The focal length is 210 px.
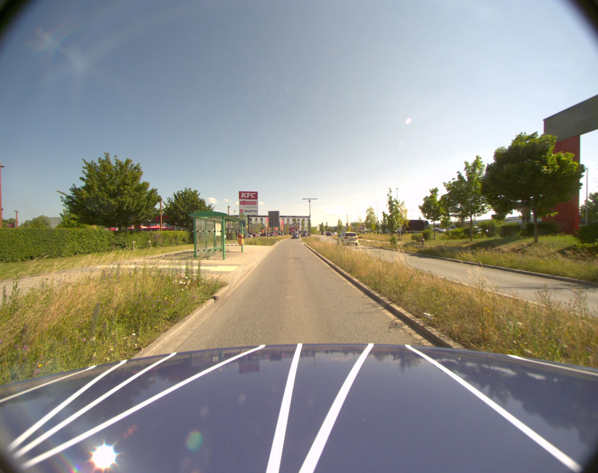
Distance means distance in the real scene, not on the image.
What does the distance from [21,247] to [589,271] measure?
847 inches

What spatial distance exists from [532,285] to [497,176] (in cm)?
1215

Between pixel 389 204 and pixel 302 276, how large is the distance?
16928 mm

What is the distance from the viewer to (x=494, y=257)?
11694 mm

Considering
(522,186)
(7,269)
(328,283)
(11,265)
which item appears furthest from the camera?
(522,186)

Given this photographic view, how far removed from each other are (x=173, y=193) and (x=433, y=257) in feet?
85.8

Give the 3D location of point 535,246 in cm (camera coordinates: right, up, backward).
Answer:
(1647, -54, -1470)

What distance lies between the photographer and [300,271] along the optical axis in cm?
936

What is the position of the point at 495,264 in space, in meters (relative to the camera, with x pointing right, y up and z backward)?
(9.02, -1.20, -9.70)

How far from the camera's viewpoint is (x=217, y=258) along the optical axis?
41.1ft

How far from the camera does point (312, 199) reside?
34.9 metres

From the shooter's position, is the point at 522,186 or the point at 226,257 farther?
the point at 522,186

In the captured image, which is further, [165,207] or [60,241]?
[165,207]

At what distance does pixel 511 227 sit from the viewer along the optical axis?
70.5ft

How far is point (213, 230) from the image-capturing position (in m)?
13.9

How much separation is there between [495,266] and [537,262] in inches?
59.5

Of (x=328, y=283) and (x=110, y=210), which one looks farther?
(x=110, y=210)

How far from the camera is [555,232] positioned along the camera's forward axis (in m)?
18.4

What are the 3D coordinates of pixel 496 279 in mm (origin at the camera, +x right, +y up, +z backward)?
(7286, -1505, -7795)

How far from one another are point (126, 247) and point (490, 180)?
2640 cm

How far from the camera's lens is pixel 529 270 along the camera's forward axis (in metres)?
8.40

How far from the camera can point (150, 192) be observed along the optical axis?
16.3 metres

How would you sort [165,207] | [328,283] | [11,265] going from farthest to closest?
[165,207] → [11,265] → [328,283]
